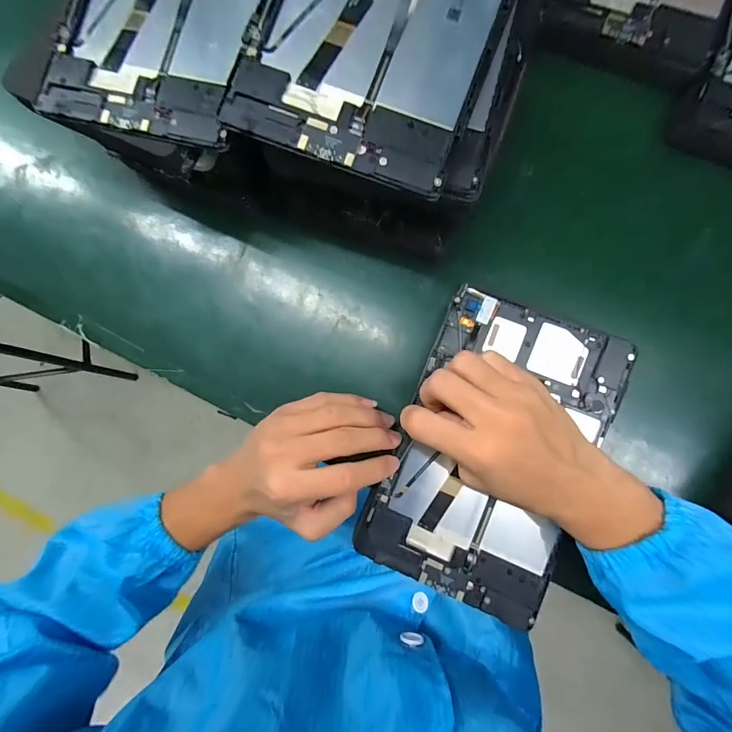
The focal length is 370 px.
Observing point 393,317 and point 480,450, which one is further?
point 393,317

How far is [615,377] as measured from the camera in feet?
0.965

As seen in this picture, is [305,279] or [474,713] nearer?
[474,713]

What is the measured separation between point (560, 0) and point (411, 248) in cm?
26.3

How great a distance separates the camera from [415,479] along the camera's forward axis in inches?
12.02

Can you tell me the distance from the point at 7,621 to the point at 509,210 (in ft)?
1.677

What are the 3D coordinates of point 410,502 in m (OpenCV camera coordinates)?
(0.037, 0.112, 0.304)

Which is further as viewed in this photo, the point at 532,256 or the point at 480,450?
the point at 532,256

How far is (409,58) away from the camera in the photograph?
0.768 feet

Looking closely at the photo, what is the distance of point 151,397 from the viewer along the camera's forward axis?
3.532 ft

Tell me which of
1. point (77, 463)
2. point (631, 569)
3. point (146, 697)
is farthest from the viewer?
point (77, 463)

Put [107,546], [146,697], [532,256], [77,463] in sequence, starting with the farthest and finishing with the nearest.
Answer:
[77,463] → [532,256] → [107,546] → [146,697]

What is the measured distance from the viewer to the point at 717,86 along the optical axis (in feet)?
1.028

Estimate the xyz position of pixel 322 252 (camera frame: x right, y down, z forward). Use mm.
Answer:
(-40, -106, 344)

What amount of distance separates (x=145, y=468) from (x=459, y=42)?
117.6 cm

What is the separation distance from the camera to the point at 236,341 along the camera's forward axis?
35.7 centimetres

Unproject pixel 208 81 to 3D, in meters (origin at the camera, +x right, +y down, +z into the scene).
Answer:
(-0.107, -0.194, 0.252)

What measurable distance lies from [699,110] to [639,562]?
14.62 inches

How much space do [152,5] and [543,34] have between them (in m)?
0.319

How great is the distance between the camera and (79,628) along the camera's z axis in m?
0.272

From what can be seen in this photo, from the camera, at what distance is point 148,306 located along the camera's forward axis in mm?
370

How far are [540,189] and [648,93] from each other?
11.5cm

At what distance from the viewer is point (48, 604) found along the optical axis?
0.271 metres
